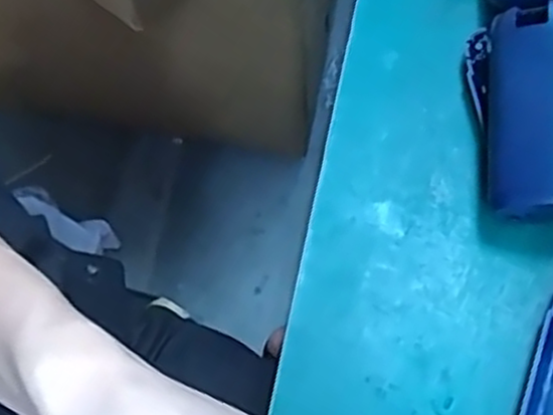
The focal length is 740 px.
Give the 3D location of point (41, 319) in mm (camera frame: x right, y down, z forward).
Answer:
(-76, 36, 252)

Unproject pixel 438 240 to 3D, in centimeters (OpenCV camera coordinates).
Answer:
(7.8, 1.5, 34.7)

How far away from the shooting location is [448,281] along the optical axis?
339 millimetres

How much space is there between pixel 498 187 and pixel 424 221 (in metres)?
0.042

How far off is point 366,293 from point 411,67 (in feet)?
0.411

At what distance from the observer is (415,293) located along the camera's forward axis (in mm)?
336

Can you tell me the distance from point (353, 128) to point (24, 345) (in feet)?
0.634

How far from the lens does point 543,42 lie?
1.076 ft

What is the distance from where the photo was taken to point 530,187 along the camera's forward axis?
31.5 cm

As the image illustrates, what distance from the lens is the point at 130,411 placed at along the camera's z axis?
22.5 cm

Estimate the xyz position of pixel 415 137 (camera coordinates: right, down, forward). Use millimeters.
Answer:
(71, -36, 368)

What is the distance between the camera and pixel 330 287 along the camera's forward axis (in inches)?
13.47

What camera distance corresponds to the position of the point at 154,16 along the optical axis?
74.0 cm

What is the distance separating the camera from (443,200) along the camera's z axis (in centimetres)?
35.5

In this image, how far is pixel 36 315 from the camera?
0.255 meters
